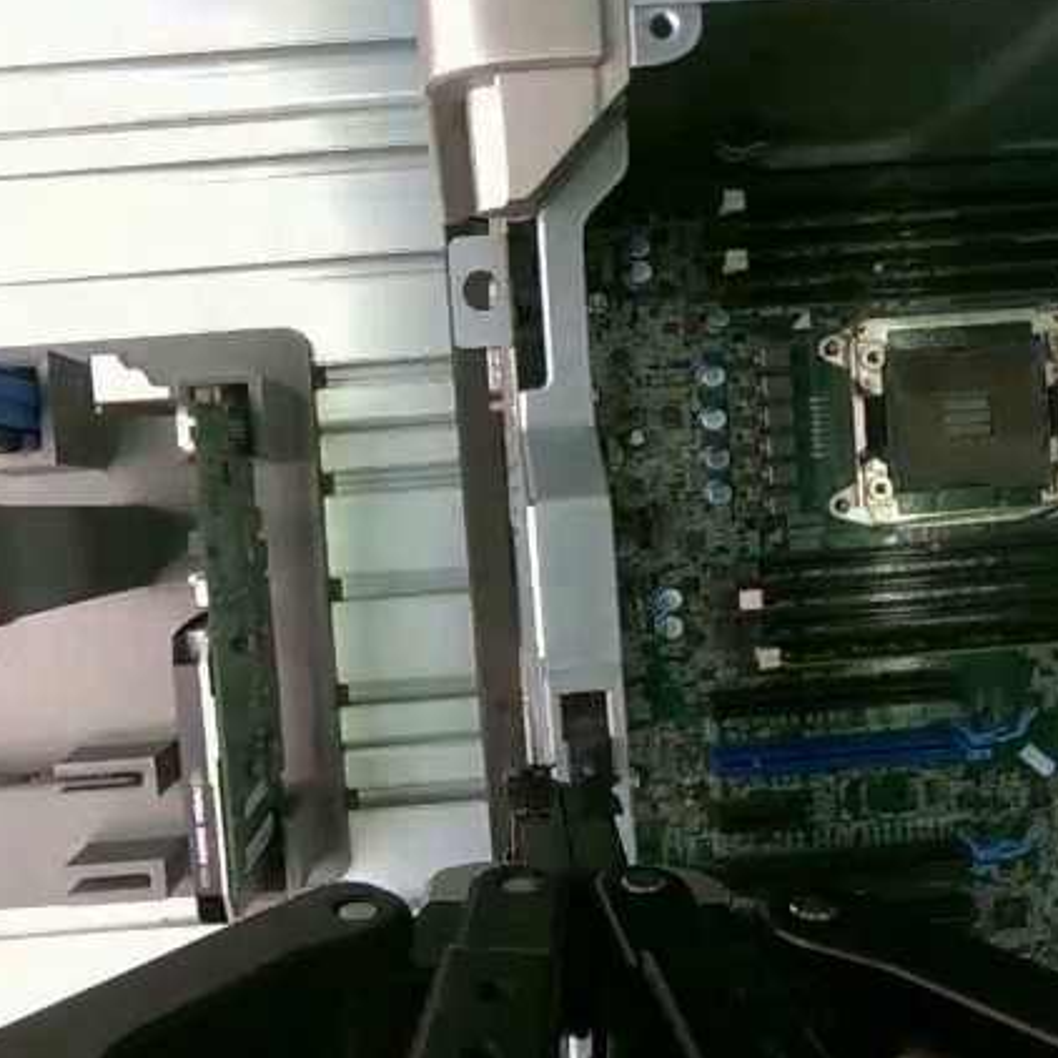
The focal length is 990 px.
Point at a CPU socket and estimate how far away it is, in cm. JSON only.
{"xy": [963, 404], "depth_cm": 35.2}
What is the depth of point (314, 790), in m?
0.37
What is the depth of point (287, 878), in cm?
33.4
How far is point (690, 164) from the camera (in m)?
0.34
